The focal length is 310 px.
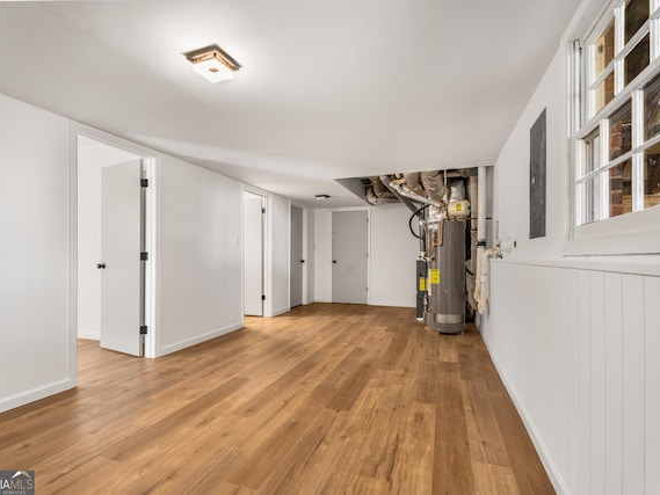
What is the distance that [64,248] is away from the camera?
2.46 meters

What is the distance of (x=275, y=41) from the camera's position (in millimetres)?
1524

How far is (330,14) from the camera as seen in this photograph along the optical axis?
135 centimetres

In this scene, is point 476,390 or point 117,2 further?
point 476,390

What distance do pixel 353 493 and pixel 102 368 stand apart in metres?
2.76

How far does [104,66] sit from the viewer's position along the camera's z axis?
5.70ft

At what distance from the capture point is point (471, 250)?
4358mm

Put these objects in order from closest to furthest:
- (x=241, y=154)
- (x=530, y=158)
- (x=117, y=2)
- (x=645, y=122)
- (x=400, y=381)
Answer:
1. (x=645, y=122)
2. (x=117, y=2)
3. (x=530, y=158)
4. (x=400, y=381)
5. (x=241, y=154)

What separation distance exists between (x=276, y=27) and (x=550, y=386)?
2154 millimetres

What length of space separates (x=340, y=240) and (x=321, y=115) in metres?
4.67

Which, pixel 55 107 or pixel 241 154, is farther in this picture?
pixel 241 154

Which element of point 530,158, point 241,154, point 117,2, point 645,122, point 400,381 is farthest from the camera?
point 241,154

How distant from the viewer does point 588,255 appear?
1.25 meters

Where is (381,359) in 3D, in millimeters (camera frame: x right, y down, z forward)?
(523, 1145, 3192)

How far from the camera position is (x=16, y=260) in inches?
86.0

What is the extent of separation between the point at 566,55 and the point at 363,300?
567 centimetres

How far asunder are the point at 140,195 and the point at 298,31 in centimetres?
260

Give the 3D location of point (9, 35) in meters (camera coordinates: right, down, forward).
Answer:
(-1.51, -1.00, 1.49)

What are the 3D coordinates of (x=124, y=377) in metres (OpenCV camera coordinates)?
(-1.79, 1.13, 2.75)

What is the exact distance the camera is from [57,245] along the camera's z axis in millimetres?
2412

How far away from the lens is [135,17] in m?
1.36

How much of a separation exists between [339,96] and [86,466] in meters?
2.50

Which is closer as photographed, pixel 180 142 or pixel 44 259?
pixel 44 259
